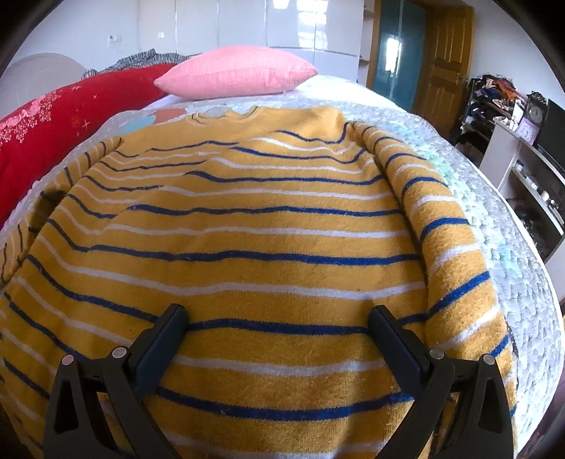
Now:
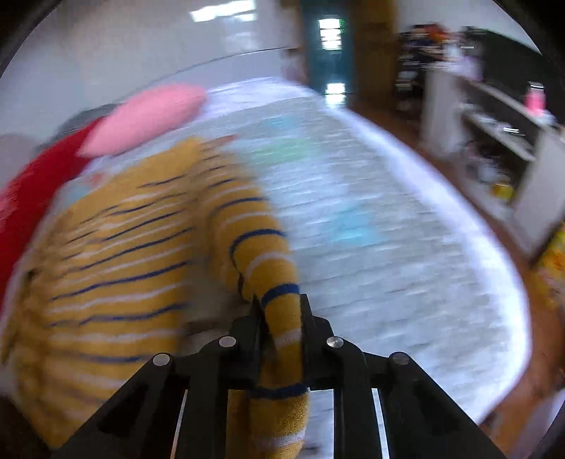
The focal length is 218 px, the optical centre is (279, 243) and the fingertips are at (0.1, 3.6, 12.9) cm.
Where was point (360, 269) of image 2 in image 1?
[521, 295]
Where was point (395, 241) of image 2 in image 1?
[528, 278]
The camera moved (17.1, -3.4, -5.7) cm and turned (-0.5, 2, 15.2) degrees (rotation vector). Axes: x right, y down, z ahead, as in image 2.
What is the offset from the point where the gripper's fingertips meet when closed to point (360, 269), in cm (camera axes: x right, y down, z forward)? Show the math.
Match in image 1: (521, 295)
Lens distortion: too large to triangulate
Estimated depth ≈ 16.8 cm
Right of the camera ≈ 6.6 cm
Down from the camera ≈ 2.2 cm
From the fingertips = (right, down, depth) - fingertips = (6.6, 2.2, 16.8) - (0.1, 3.6, 12.9) = (6.5, -1.4, 3.9) cm
Between the fingers? no
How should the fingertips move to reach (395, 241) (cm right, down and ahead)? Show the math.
Match in image 1: (528, 278)
Lens distortion: too large to triangulate
Estimated depth ≈ 18.0 cm
Right of the camera ≈ 10.7 cm
Down from the camera ≈ -0.2 cm
From the fingertips = (right, down, depth) - fingertips = (10.7, -0.2, 18.0) - (0.1, 3.6, 12.9) = (10.6, -3.8, 5.1) cm
Between the fingers? no
